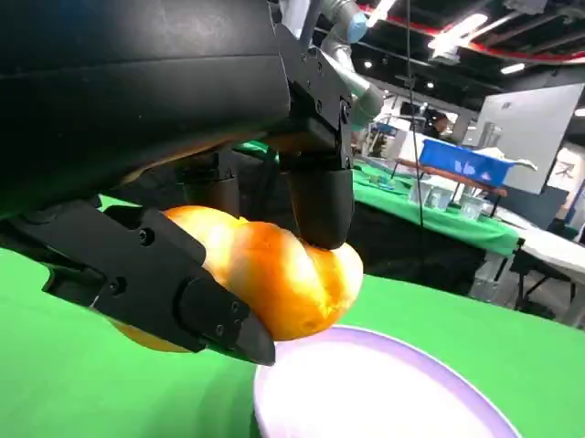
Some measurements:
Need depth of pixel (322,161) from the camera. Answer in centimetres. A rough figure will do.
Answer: Looks like 13 cm.
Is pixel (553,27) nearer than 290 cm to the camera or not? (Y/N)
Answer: N
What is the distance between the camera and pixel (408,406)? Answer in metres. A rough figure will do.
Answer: Somewhere near 0.29 m.
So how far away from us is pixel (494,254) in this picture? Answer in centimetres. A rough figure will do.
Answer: Somewhere near 93 cm.
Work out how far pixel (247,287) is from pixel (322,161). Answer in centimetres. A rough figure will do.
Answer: Around 5 cm.
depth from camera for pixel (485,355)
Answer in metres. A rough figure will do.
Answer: Roughly 0.42 m.
